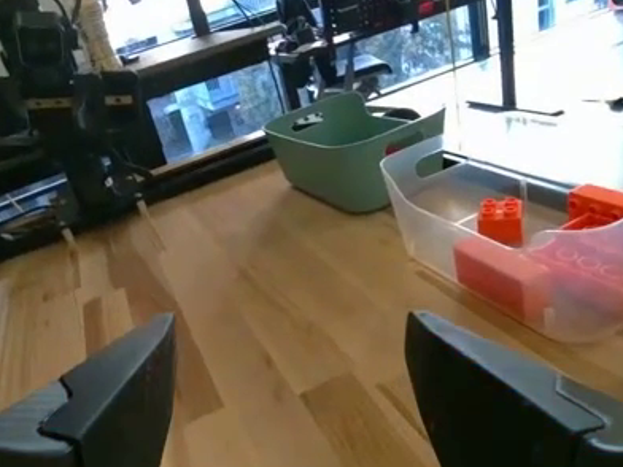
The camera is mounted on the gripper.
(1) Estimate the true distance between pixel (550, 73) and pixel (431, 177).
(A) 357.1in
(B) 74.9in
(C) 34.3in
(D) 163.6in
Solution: D
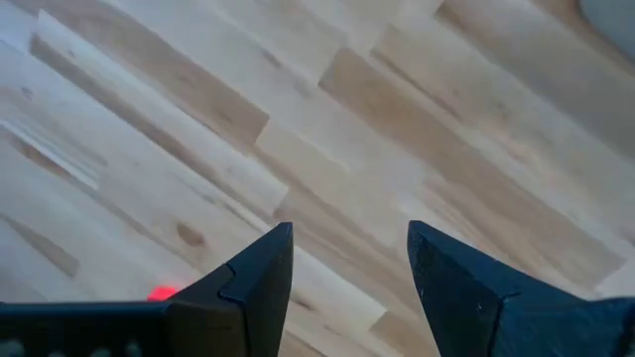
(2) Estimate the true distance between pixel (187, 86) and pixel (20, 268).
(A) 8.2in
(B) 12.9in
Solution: B
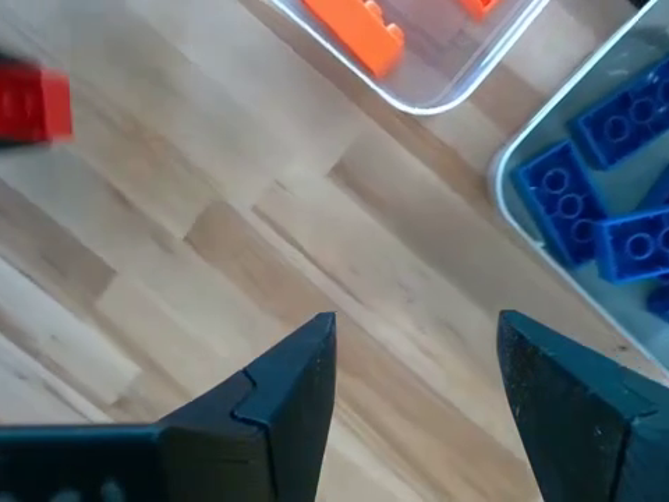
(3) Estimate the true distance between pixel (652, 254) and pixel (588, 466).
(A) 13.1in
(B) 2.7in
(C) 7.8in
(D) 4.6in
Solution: C
